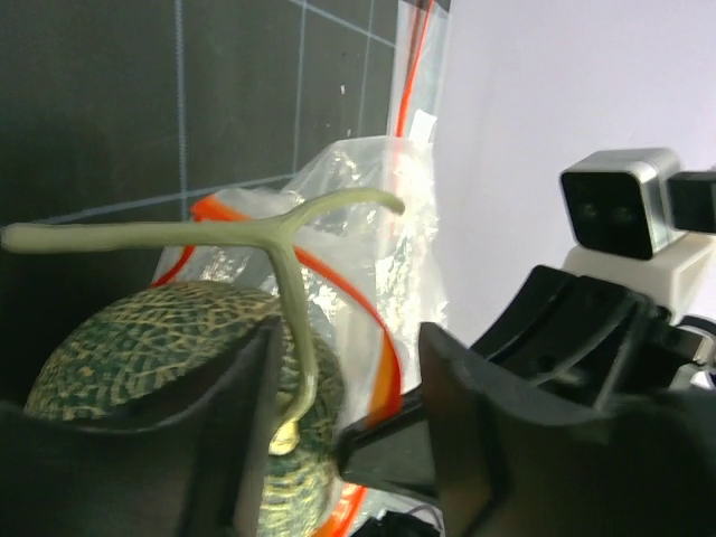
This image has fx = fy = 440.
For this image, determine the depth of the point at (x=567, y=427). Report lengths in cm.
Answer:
The point at (x=567, y=427) has a depth from the camera of 5.9 cm.
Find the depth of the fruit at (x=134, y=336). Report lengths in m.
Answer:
Seen from the camera, the fruit at (x=134, y=336) lies at a depth of 0.129 m.
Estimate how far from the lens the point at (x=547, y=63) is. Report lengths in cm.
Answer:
The z-distance from the camera to the point at (x=547, y=63) is 57.8 cm.
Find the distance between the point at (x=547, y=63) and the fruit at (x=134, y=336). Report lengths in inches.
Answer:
The point at (x=547, y=63) and the fruit at (x=134, y=336) sit about 24.6 in from each other.
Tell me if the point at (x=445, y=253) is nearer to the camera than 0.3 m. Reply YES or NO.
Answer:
NO.
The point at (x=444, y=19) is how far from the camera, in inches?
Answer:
The point at (x=444, y=19) is at a depth of 20.6 in.
